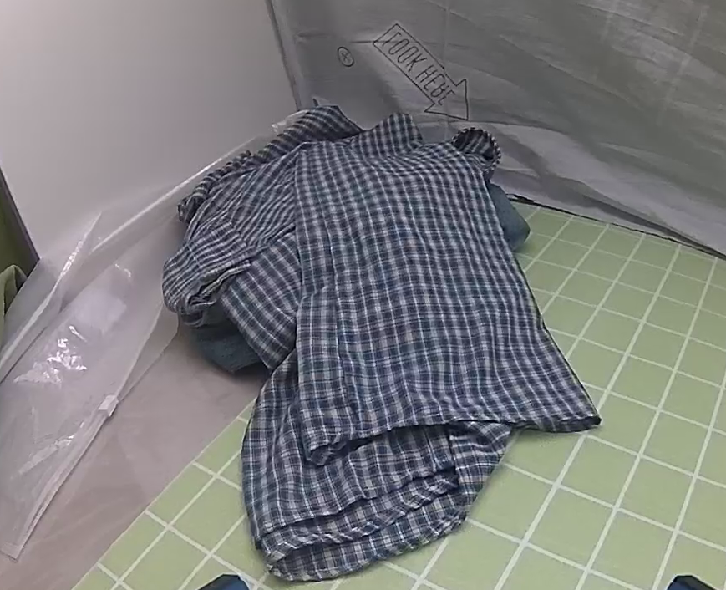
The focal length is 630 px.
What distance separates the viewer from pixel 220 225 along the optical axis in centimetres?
54.8

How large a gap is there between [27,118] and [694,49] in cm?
61.4

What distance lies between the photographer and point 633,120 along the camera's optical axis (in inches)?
22.56

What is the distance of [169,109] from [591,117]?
448 millimetres

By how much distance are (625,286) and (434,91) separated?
340 millimetres

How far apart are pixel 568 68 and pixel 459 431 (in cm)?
41.7

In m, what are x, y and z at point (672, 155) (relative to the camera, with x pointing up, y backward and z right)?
(0.153, -0.563, 0.301)

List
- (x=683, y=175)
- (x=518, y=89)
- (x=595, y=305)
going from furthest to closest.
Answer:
(x=518, y=89)
(x=683, y=175)
(x=595, y=305)

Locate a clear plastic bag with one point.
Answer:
(57,369)

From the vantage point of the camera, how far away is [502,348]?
16.86 inches

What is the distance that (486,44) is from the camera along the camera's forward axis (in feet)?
2.097

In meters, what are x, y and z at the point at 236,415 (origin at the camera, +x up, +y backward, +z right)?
(-0.081, -0.424, -0.089)

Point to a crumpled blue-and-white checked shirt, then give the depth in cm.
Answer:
(373, 327), 42.8 cm

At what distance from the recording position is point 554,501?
1.077ft

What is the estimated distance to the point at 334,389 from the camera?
39.6cm

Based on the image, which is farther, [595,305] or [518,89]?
[518,89]

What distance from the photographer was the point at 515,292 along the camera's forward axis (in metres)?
0.464

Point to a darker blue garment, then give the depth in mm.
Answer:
(512, 223), 550 mm

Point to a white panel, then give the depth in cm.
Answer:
(107, 18), 56.9 cm

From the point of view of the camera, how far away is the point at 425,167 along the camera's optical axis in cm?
54.7

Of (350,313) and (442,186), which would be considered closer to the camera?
(350,313)
